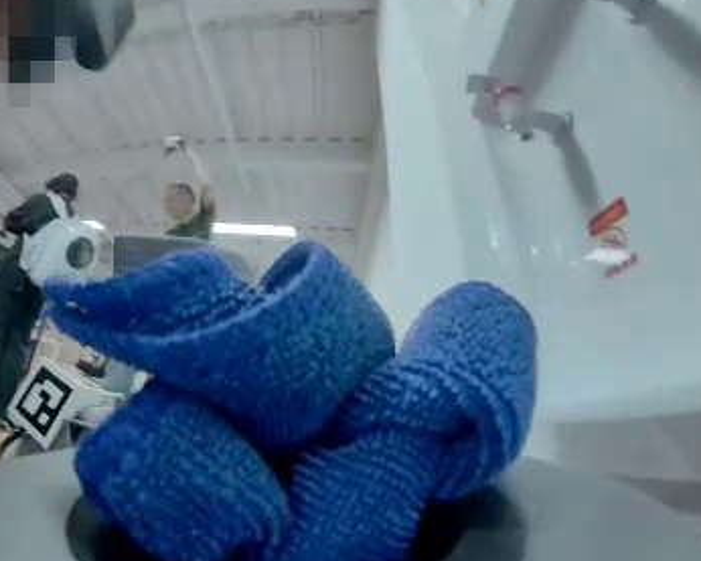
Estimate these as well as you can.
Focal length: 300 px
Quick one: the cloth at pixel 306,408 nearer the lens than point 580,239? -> yes
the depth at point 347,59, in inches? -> approx. 84.9 in
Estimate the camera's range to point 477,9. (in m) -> approx. 0.250 m
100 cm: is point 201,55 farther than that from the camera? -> yes
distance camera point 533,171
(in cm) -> approx. 24.8 cm
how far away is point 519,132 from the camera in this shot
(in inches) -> approx. 8.6 in
